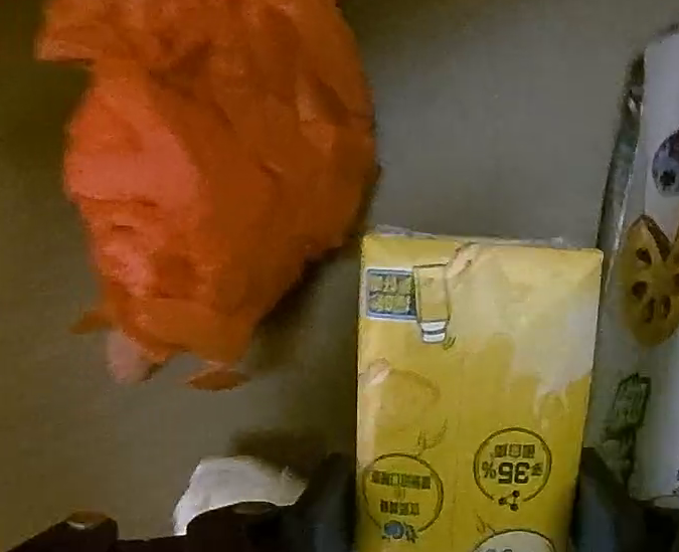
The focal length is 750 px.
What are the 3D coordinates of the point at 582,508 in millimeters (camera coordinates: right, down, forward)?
(38, 38, 113)

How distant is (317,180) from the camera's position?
0.165 meters

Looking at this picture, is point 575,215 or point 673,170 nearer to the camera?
point 673,170

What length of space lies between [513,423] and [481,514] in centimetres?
1.6

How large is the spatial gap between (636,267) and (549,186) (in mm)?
42

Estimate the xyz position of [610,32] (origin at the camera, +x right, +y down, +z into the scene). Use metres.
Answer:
(0.069, -0.065, 0.181)

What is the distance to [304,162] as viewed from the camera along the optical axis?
0.527ft

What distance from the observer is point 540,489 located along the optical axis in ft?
0.376

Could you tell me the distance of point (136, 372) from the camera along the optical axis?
0.191 m

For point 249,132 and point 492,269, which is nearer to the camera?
point 492,269

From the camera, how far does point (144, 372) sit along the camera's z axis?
191mm

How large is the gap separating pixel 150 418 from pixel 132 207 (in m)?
0.070

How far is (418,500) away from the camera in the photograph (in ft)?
0.385

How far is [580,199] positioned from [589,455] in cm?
7.8

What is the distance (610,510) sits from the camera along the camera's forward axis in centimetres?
10.0

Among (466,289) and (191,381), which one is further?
(191,381)

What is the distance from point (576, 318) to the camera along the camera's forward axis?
0.112m

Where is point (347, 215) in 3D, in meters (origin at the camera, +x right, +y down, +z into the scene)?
(0.002, -0.014, 0.179)

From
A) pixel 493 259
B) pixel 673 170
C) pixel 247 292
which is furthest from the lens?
pixel 247 292

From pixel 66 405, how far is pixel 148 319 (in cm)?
6.0

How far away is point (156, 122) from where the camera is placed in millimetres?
143

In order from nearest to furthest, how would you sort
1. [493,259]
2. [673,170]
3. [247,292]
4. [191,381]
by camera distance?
[493,259]
[673,170]
[247,292]
[191,381]

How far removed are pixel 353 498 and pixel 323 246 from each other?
74mm
